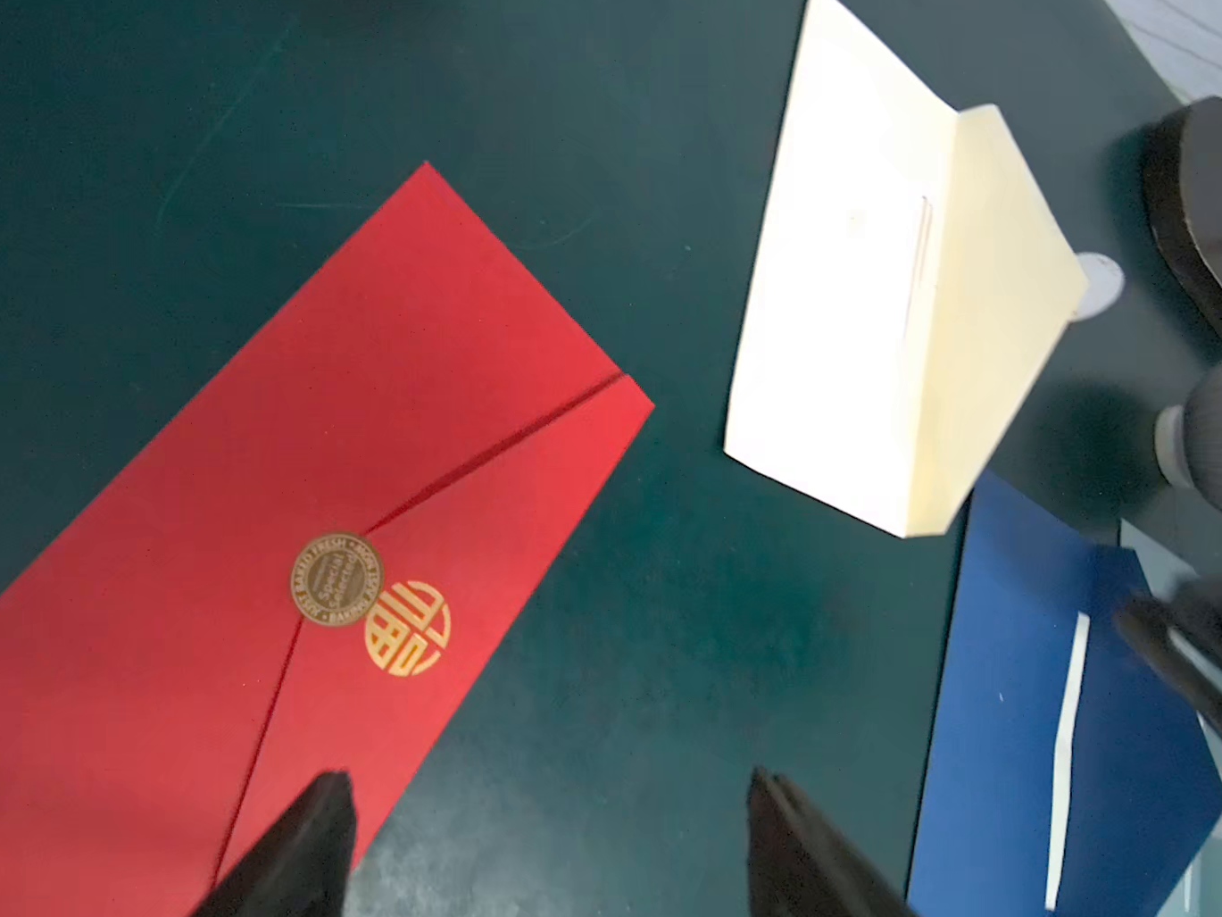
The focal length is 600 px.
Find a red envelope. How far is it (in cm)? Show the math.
Location: (121, 724)
Edges: (80, 515), (387, 814)
Span in the image = sqrt((387 - 80)^2 + (814 - 515)^2) = 429 px
Physical span: about 10.9 cm
Depth = focal length * physical span / span in the image = 600 * 10.9 / 429 = 15.2 cm
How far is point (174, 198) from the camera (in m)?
0.16
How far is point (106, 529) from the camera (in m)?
0.15
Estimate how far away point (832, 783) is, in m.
0.24
